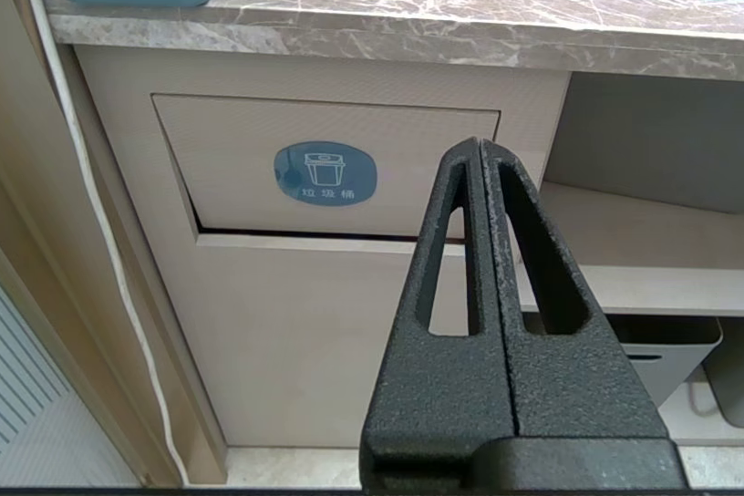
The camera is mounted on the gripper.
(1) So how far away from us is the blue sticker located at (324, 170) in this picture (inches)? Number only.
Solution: 23
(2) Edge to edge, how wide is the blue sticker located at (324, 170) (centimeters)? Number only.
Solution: 10
